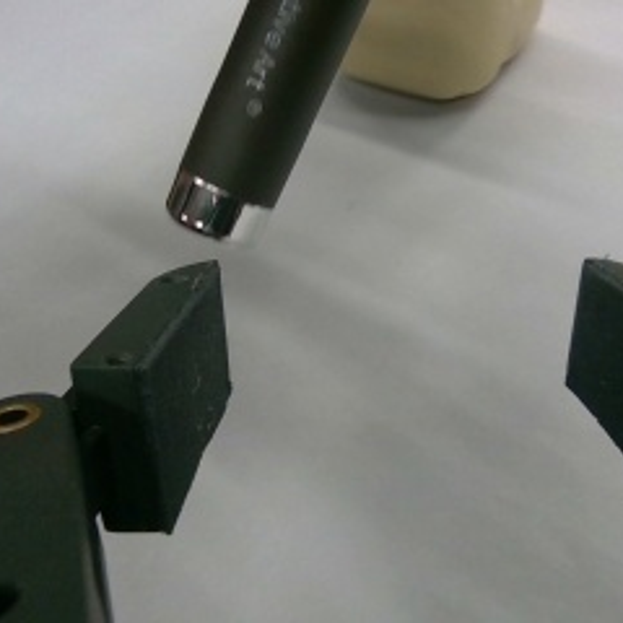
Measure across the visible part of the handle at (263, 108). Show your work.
Physical size: about 1.8 cm
Edges: (213, 85), (307, 128)
Apparent size = sqrt((307 - 213)^2 + (128 - 85)^2) = 103 px
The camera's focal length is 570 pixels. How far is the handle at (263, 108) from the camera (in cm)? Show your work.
Depth = focal length * physical size / apparent size = 570 * 1.8 / 103 = 10.0 cm
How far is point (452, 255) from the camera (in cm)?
19.7
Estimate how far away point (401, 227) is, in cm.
20.9
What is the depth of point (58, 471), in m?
0.060
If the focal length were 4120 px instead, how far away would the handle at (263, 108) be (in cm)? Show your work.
Depth = focal length * physical size / apparent size = 4120 * 1.8 / 103 = 72.0 cm
